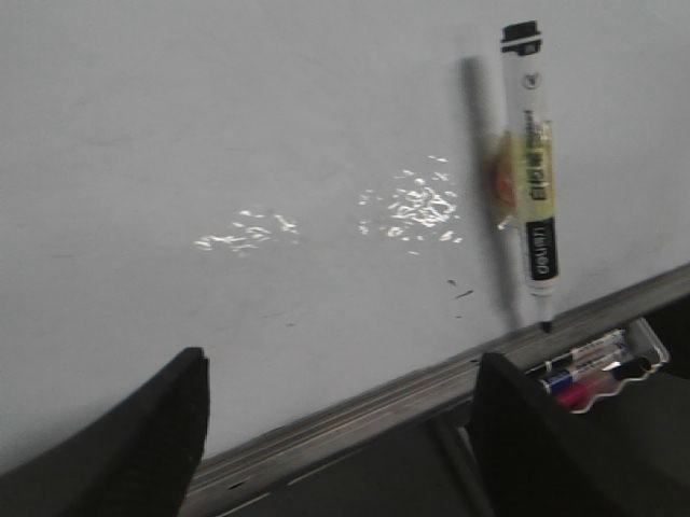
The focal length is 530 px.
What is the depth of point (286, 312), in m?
0.21
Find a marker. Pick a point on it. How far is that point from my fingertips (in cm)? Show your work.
Where the fingertips would meet: at (343, 387), depth ~ 11.6 cm
Marker: at (521, 45), depth ~ 20.5 cm
Ahead = object depth - fingertip depth = 20.5 - 11.6 = 8.9 cm
Right of the fingertips ~ 6.8 cm
Down from the fingertips ~ -10.6 cm
Distance = sqrt(ahead**2 + right**2 + down**2) = sqrt(8.9**2 + 6.8**2 + (-10.6)**2) = 15.4 cm
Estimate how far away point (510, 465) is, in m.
0.09
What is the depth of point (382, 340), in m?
0.23
